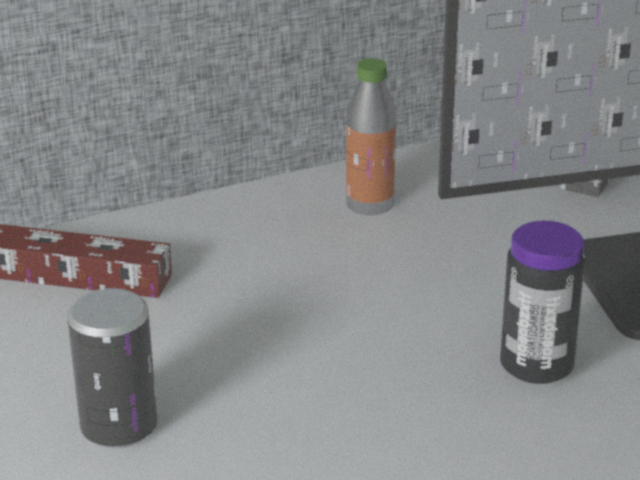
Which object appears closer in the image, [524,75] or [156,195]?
[524,75]

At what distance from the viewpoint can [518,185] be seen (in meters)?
1.373

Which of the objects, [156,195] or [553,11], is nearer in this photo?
[553,11]

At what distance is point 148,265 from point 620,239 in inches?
18.62

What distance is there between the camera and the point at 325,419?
4.284 ft

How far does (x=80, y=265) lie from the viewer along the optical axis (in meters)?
1.462

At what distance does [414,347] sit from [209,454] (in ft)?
0.764

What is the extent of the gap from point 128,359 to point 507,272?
333 millimetres

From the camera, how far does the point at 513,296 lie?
1308 millimetres

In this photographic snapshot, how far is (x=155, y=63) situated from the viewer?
1.828 meters

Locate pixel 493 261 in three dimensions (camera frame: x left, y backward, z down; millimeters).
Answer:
(-173, -1516, 21)

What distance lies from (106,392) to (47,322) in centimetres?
21.4

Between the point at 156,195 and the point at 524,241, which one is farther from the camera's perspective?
the point at 156,195

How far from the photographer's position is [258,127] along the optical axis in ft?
6.343

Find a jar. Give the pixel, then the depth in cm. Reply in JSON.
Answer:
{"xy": [542, 301], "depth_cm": 129.2}

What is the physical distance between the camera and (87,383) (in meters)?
1.240

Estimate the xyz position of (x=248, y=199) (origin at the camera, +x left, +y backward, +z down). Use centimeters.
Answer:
(7.6, -162.2, -4.3)

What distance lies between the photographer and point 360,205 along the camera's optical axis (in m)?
1.589
